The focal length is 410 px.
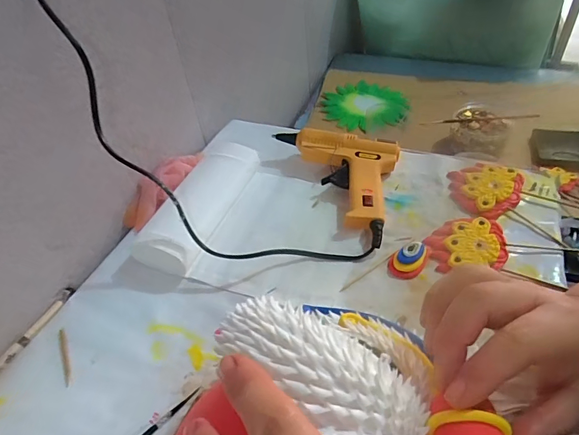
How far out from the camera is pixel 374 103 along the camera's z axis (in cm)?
84.8

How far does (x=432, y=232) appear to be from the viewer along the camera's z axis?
40.3 cm

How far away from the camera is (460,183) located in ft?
1.430

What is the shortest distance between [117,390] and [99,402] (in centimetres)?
1.4

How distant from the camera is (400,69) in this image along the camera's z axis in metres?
1.091

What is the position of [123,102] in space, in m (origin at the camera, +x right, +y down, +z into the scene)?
(-0.161, -0.113, 0.417)

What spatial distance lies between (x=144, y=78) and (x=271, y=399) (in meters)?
0.386

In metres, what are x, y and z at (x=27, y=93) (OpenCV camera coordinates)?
(-0.191, -0.091, 0.319)

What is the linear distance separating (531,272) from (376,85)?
637mm

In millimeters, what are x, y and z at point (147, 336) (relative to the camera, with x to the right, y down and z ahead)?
(-118, 101, 358)

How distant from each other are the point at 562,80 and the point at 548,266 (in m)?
0.754

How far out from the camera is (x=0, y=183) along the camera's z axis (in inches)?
12.62

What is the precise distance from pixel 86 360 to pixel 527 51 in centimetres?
113.4

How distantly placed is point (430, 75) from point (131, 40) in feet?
2.879

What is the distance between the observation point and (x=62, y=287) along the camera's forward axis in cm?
39.0

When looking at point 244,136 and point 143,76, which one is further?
point 244,136

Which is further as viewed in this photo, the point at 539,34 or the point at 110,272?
the point at 539,34

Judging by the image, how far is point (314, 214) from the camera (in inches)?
17.04

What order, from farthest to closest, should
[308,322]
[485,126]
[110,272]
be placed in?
[485,126] → [110,272] → [308,322]

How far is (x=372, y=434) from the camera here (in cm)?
16.6

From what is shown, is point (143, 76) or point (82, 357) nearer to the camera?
point (82, 357)

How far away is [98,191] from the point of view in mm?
412

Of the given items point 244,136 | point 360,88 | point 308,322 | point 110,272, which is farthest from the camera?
point 360,88
